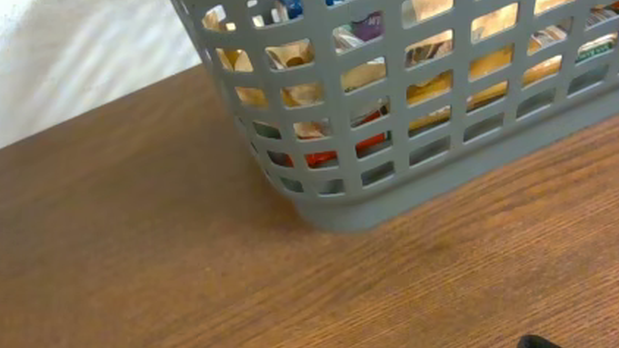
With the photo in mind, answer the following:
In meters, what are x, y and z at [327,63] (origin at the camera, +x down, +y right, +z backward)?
(-0.051, 0.008, -0.228)

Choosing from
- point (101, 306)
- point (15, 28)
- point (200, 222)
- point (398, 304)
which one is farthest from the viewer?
point (15, 28)

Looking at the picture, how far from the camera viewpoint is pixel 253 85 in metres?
0.24

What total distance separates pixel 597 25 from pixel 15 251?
46.0 cm

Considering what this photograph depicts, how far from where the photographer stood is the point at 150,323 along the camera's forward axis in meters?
0.30

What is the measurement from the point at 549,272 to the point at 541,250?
0.02 meters

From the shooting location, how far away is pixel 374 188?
29.6 cm

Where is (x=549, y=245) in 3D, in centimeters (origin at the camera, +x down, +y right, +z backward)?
(4.2, 13.7, -28.3)

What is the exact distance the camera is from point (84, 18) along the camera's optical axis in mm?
532

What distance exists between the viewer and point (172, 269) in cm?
33.5

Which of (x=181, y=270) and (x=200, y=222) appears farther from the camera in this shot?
(x=200, y=222)

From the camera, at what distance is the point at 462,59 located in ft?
0.85

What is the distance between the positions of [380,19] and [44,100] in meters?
0.48

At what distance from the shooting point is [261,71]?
229mm

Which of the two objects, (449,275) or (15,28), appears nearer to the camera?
(449,275)

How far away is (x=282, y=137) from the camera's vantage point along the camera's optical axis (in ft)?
0.86

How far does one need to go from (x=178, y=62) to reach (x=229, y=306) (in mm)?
392

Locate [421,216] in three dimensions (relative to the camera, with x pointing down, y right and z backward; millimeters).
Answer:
(28, 73, -322)

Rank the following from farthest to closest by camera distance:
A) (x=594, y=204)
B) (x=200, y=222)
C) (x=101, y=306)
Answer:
1. (x=200, y=222)
2. (x=101, y=306)
3. (x=594, y=204)

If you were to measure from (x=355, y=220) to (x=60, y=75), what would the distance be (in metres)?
0.43

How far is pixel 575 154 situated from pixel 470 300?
0.14m

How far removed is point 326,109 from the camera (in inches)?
9.72

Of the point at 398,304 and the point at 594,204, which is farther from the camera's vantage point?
the point at 594,204
